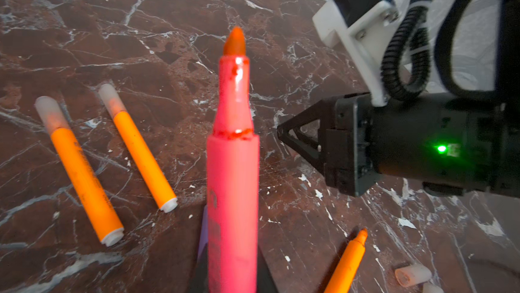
Question: Scanning sideways across the image, starting from which edge, right or left, would the pale translucent pen cap at x=46, y=105 turn up later?
Answer: Right.

Question: Starting from the middle of the photo, should the arm slide left or right to avoid the pale translucent pen cap at x=46, y=105?
Answer: Right.

